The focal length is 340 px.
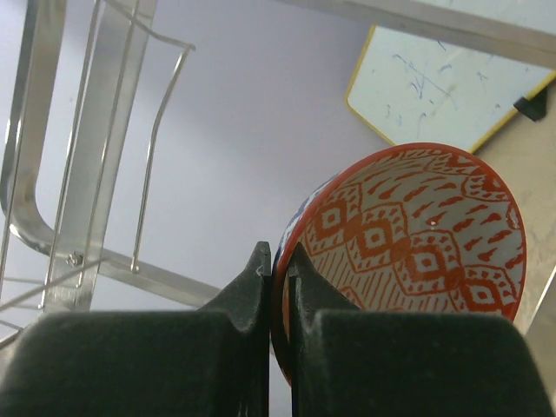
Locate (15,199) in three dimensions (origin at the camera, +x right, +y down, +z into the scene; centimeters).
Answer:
(-17.8, -0.9, 22.3)

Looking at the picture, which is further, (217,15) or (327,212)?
(217,15)

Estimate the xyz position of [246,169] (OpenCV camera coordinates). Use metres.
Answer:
(-0.069, -0.080, 0.631)

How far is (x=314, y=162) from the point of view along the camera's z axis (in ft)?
2.021

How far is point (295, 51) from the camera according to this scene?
0.596m

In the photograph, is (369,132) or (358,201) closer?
(358,201)

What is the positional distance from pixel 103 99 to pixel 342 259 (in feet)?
0.534

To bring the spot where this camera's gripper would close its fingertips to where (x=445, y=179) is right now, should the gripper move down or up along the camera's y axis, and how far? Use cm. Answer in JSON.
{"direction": "up", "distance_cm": 3.1}

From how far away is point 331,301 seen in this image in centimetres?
8.3

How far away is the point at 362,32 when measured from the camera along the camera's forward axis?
580 mm

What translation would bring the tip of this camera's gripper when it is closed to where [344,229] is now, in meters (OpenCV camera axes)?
(0.030, -0.008, 0.012)

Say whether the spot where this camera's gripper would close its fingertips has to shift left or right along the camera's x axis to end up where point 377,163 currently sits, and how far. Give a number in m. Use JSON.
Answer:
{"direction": "right", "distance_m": 0.039}

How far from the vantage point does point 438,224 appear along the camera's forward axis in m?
0.170

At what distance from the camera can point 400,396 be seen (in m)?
0.030

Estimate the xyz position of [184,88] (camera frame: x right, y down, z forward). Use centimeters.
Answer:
(-18.2, -22.9, 62.2)

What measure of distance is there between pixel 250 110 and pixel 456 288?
520mm

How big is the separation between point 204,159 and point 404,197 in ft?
1.726

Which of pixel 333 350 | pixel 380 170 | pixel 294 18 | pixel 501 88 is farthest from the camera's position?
pixel 294 18

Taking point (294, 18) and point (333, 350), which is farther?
point (294, 18)

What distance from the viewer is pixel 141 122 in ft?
2.087

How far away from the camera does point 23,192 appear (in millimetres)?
225

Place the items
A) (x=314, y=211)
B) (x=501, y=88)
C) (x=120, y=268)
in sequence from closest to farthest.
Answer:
(x=314, y=211) → (x=120, y=268) → (x=501, y=88)

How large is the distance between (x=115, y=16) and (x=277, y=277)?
7.04 inches

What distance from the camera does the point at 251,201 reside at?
0.637 meters

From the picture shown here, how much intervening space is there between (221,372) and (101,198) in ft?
0.679

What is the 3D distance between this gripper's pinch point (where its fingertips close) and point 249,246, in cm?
50.5

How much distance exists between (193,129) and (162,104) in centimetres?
6.8
